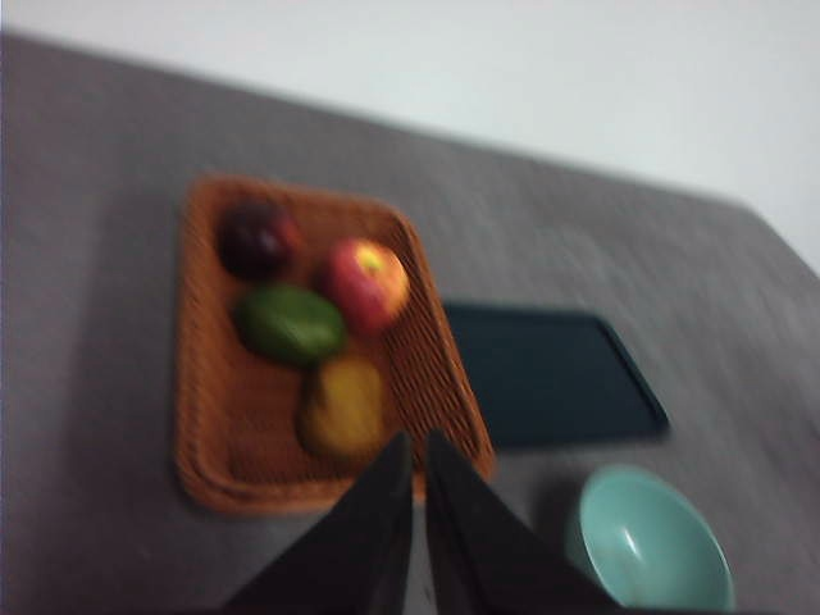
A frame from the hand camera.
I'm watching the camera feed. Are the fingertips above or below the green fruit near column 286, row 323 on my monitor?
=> Below.
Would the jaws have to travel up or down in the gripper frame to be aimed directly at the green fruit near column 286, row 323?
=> Down.
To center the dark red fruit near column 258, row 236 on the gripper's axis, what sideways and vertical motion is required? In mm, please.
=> Left 125mm / down 34mm.
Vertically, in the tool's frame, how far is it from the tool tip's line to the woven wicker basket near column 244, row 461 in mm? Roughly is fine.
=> Down 152mm.
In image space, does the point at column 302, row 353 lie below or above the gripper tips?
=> Above.
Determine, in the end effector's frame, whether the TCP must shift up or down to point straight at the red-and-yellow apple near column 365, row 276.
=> Down.
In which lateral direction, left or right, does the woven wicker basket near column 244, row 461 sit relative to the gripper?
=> Left.
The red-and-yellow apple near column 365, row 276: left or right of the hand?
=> Left.
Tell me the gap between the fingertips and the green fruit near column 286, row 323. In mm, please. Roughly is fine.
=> Approx. 297mm.
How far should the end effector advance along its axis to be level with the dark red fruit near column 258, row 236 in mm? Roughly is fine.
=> Approx. 333mm.
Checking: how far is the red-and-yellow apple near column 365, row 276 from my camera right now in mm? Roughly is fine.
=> Approx. 443mm.
